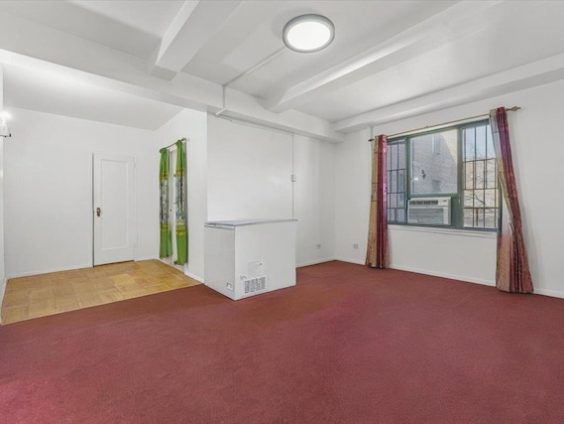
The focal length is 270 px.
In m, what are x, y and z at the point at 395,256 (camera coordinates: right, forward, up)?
(2.04, 4.79, -0.80)

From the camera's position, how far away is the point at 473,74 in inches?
129

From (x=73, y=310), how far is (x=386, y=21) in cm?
425

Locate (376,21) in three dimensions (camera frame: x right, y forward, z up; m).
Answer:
(0.83, 2.36, 1.66)

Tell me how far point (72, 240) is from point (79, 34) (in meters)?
3.70

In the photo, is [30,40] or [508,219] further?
[508,219]

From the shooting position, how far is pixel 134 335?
2.46 metres

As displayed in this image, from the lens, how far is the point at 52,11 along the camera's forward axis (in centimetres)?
231

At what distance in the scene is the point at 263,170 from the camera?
4604 mm

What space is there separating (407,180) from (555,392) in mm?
3557

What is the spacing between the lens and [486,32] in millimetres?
2449

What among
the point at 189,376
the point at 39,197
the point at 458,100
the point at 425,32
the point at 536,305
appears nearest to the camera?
the point at 189,376

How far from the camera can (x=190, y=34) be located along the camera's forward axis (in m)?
2.31

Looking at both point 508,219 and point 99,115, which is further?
point 99,115

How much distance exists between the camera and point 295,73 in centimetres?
336

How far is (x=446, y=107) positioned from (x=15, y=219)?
22.8 ft

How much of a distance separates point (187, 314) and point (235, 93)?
2903 millimetres

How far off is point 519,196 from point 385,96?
7.34ft

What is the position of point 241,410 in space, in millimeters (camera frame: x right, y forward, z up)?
(-223, 1529, -1104)

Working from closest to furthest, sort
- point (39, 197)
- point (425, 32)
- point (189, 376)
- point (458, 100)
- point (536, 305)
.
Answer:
point (189, 376) → point (425, 32) → point (536, 305) → point (458, 100) → point (39, 197)

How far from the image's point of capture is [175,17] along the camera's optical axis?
92.6 inches

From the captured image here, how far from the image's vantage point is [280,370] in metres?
1.88

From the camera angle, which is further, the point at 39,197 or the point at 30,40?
the point at 39,197
